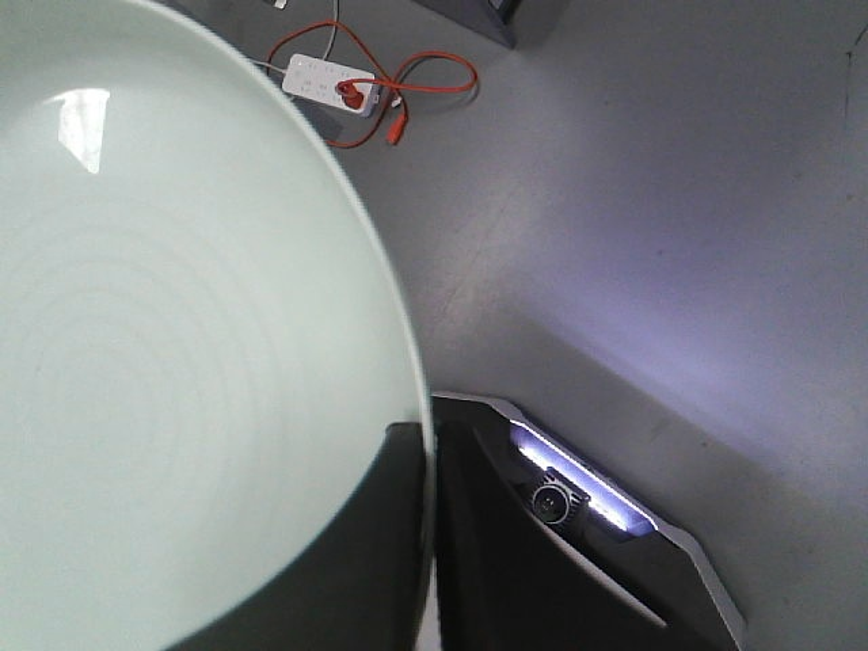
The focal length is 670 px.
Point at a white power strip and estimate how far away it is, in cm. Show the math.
Location: (312, 77)
Edges: (325, 105), (338, 64)
Span in pixels = sqrt((338 - 325)**2 + (105 - 64)**2) = 43 px
Physical span ~ 8.1 cm
Distance = focal length * physical span / span in pixels = 670 * 8.1 / 43 = 126.2 cm
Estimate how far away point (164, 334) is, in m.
0.165
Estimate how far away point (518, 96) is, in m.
1.184
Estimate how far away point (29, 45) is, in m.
0.160
